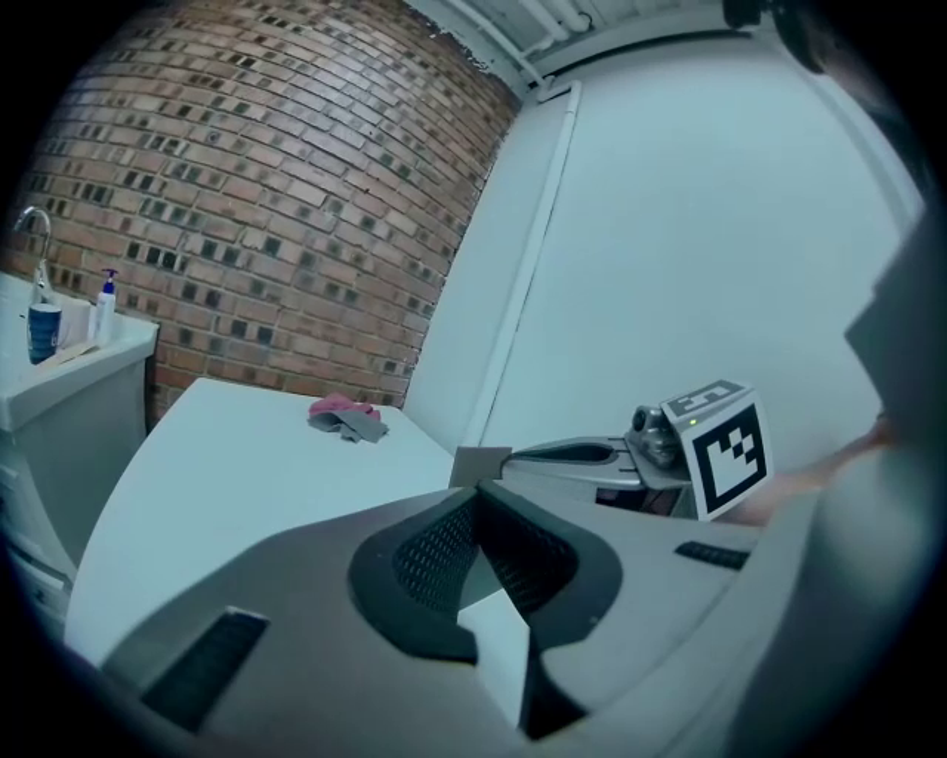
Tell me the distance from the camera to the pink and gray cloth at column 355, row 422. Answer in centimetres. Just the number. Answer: 46.5
